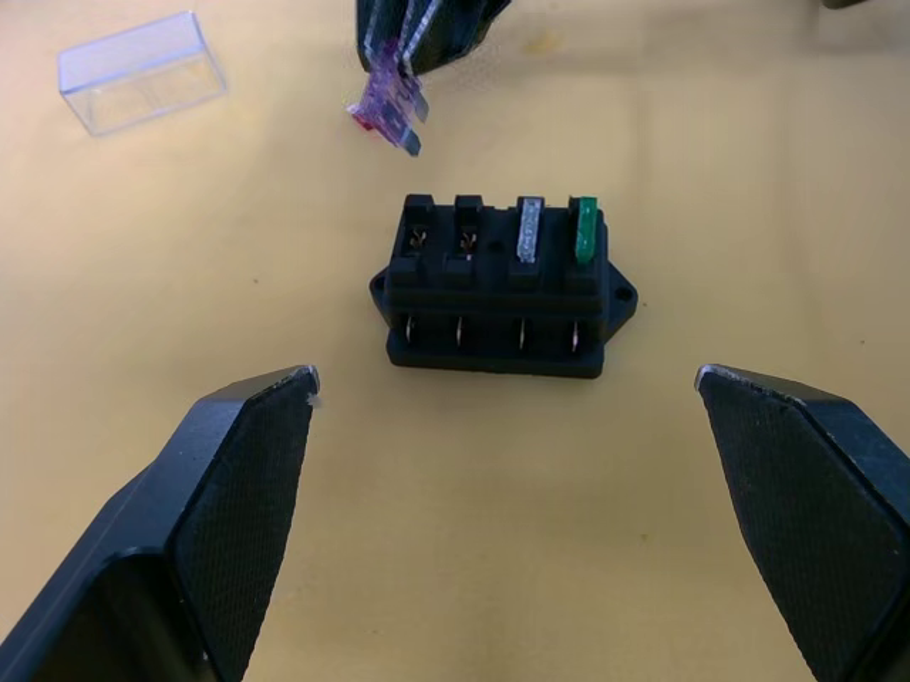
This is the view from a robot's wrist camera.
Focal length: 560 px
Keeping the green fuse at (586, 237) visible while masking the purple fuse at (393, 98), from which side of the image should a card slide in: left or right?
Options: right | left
left
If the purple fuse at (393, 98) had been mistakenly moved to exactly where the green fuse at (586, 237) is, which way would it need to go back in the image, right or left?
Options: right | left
left
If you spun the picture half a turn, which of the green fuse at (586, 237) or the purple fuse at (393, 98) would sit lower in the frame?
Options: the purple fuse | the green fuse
the purple fuse
